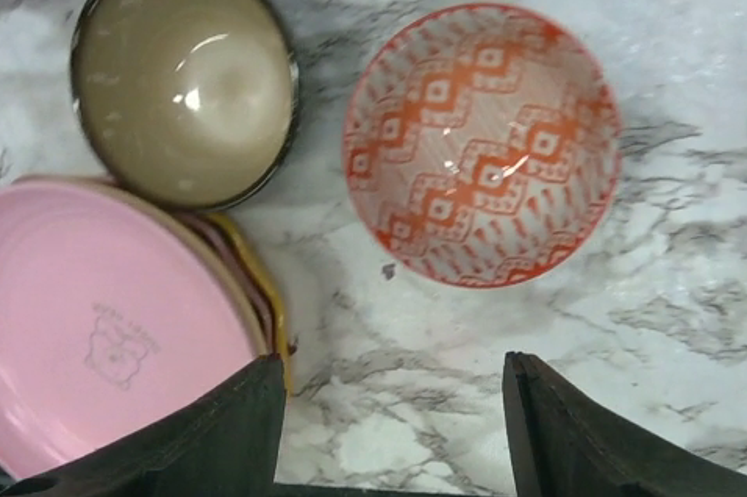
Splitting the image down the middle, would the right piece hold less or more of the brown bowl at [185, 66] than the left piece?
Answer:
less
For someone facing the lens head-on, which arm, left or right, would have to reach across their body to touch the brown bowl at [185, 66]?
Answer:
left
